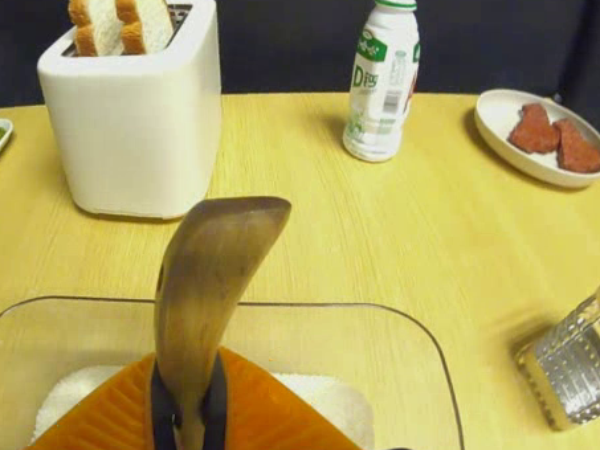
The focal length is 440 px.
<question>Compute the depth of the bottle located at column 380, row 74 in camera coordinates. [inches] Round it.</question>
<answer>15</answer>
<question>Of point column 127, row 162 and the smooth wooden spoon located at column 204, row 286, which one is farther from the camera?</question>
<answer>point column 127, row 162</answer>
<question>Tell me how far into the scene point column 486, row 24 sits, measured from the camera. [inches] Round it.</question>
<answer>26</answer>
